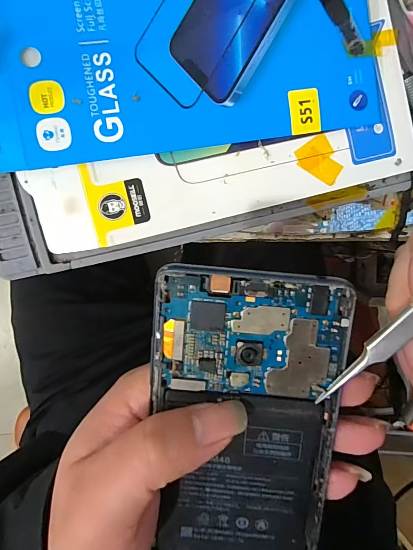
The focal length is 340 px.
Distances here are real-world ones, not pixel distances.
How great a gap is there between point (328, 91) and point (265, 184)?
0.219 ft

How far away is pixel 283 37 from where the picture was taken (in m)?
0.174

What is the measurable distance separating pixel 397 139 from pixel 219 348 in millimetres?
174

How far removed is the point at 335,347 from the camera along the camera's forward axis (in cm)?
13.7

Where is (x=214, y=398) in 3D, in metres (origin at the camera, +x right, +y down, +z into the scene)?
(0.004, 0.049, 0.149)

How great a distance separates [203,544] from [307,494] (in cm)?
5.2

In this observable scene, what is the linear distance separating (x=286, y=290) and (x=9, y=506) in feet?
0.540

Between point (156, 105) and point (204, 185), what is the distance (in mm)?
51

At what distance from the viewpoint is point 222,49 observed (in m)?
0.173

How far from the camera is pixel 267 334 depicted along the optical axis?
0.136 metres

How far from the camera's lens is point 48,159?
6.99 inches

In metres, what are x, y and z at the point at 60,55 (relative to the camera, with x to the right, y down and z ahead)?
(-0.077, -0.117, 0.166)

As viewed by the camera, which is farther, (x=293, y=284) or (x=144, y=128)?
(x=144, y=128)

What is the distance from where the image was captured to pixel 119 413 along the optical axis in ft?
0.506

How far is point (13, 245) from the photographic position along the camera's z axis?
0.642 feet

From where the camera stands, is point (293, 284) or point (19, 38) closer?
point (293, 284)

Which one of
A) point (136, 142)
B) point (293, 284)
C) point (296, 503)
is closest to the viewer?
point (293, 284)

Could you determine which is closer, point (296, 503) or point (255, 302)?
point (255, 302)

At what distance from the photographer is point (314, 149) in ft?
0.637

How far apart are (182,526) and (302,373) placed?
0.295 ft

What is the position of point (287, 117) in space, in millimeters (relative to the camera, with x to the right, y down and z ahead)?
(48, -93, 184)

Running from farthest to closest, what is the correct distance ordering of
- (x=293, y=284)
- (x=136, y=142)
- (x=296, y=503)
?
1. (x=136, y=142)
2. (x=296, y=503)
3. (x=293, y=284)

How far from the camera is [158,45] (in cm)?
16.9
